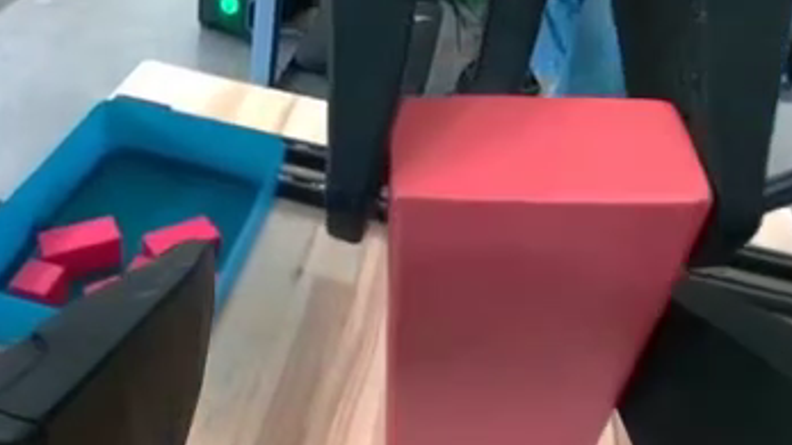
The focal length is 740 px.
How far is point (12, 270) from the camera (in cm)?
58.8
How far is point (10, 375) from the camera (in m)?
0.066
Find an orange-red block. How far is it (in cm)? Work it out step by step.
Position in the image: (537, 281)
Opposite edges: (389, 284), (674, 284)
Apparent size = 674 - 389 = 285 px
True size ≈ 3.2 cm
Depth = focal length × true size / apparent size = 740 × 3.2 / 285 = 8.3 cm
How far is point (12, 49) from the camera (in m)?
2.545
